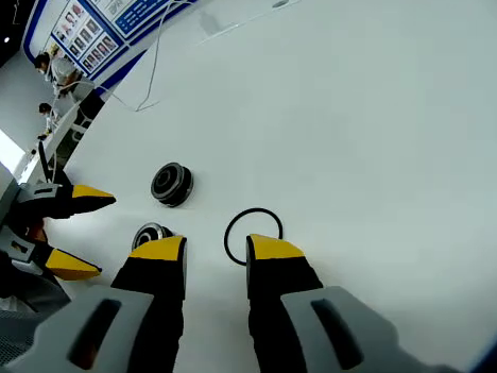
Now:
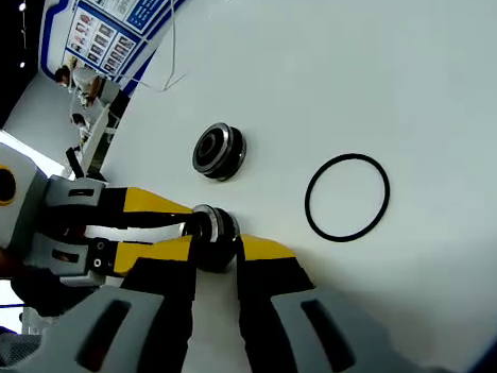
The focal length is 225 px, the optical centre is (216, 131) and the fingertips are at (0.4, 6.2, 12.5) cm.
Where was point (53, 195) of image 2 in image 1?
[23, 195]
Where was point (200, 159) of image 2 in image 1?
[156, 188]
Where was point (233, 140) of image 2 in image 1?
[183, 178]
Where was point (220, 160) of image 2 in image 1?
[172, 192]
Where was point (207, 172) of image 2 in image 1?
[161, 199]
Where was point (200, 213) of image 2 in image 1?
[150, 228]
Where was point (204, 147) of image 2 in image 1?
[161, 179]
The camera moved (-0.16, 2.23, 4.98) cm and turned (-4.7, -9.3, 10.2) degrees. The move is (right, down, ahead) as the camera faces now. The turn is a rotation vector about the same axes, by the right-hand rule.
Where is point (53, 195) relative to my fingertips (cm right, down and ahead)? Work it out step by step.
In image 1: (23, 195)
Lens distortion: too large to triangulate
Depth by eye ≈ 14.0 cm
Right of the camera ≈ -13.0 cm
Down from the camera ≈ 5.1 cm
Offset = (right, down, depth) - fingertips = (-13.0, 5.1, 14.0) - (0.4, 6.2, 12.5) = (-13.4, -1.1, 1.5) cm
Would the fingertips close on that exact spot? no
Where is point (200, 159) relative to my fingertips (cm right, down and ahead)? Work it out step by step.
In image 1: (156, 188)
Lens distortion: too large to triangulate
Depth by eye ≈ 17.0 cm
Right of the camera = (x - centre x) · depth / focal length = (200 - 216) · 17.0 / 225 = -1.2 cm
Down from the camera = (y - centre y) · depth / focal length = (159 - 131) · 17.0 / 225 = 2.1 cm
Offset = (right, down, depth) - fingertips = (-1.2, 2.1, 17.0) - (0.4, 6.2, 12.5) = (-1.6, -4.1, 4.5) cm
Would the fingertips close on that exact spot? no
